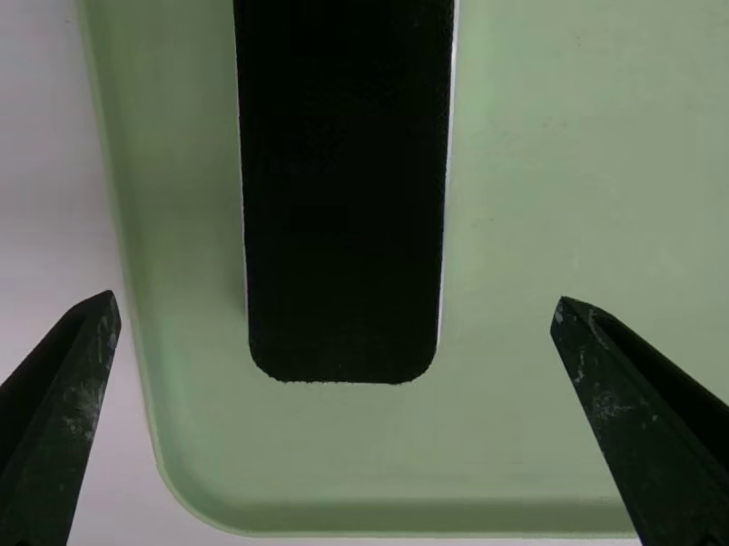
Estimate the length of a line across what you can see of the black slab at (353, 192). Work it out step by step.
True size ≈ 5.5 cm
Edge pixels: (242, 192), (444, 192)
Size in pixels = 444 − 242 = 202 px
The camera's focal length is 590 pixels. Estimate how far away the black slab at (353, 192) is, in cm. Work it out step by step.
Distance from the camera = focal length × true size ÷ size in pixels = 590 × 5.5 ÷ 202 = 16.1 cm
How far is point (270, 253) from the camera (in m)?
0.167
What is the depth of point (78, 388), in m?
0.099
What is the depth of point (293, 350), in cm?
17.5
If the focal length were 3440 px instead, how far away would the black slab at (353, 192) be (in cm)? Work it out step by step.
Distance from the camera = focal length × true size ÷ size in pixels = 3440 × 5.5 ÷ 202 = 93.7 cm
